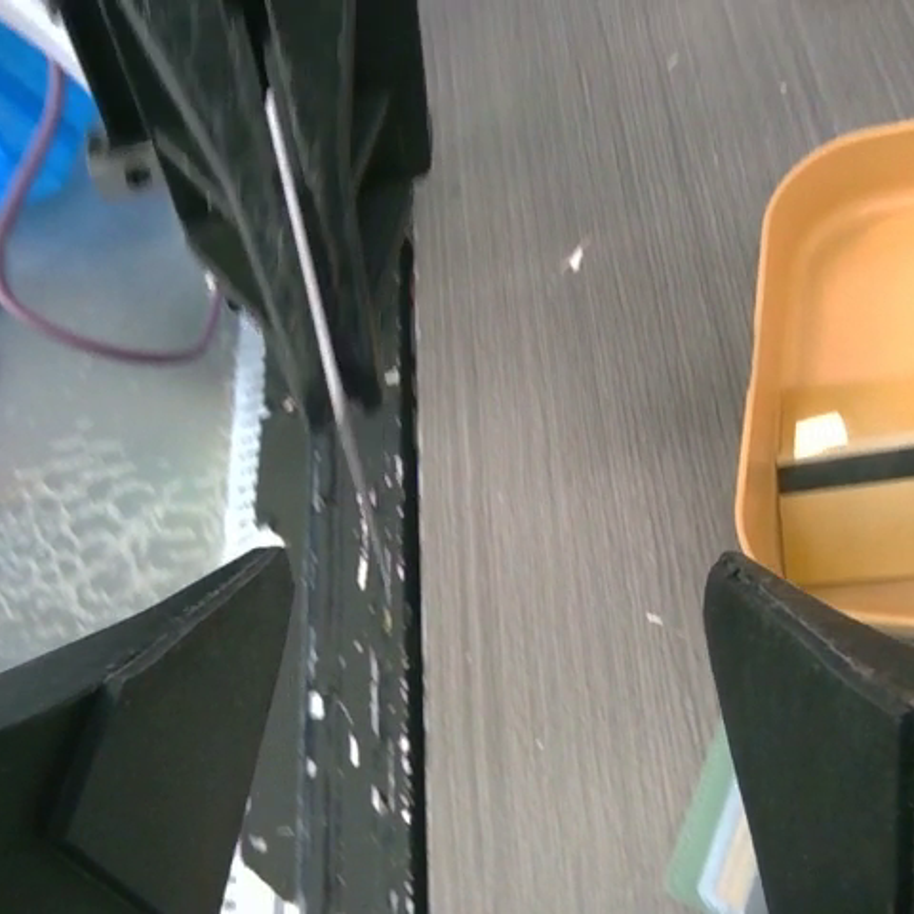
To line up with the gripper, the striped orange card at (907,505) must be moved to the left in this image.
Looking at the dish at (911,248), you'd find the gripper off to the left in this shot.
